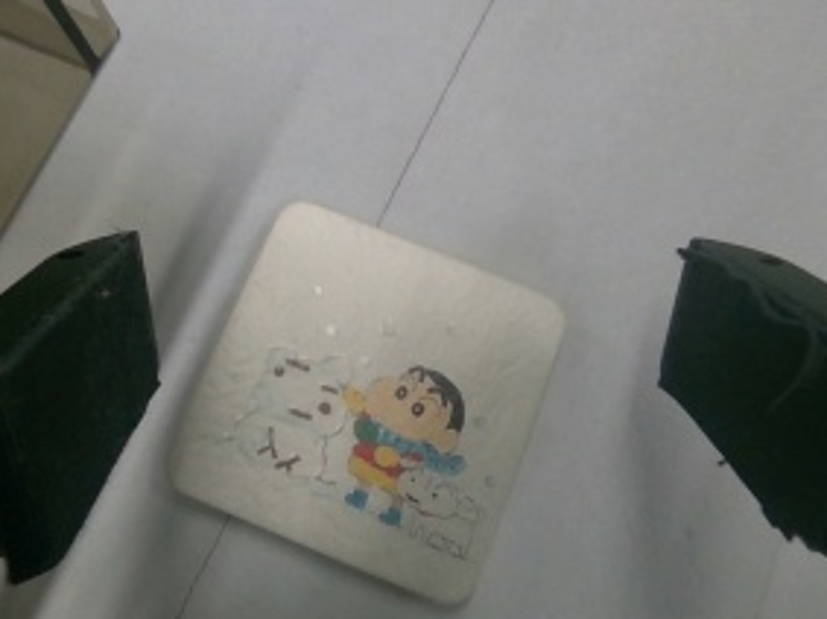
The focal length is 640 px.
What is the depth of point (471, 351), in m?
0.12
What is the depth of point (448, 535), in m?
0.11
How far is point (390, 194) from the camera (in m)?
0.12
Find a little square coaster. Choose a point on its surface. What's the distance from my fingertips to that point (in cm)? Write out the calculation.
Where the fingertips would meet: pixel (396, 302), depth ≈ 10.8 cm
Little square coaster: pixel (366, 401), depth ≈ 11.5 cm
Ahead = object depth − fingertip depth = 11.5 − 10.8 = 0.7 cm
Right of the fingertips ≈ -0.5 cm
Down from the fingertips ≈ 1.8 cm
Total distance = √(ahead² + right² + down²) = √(0.7² + (-0.5)² + 1.8²) = 2.0 cm
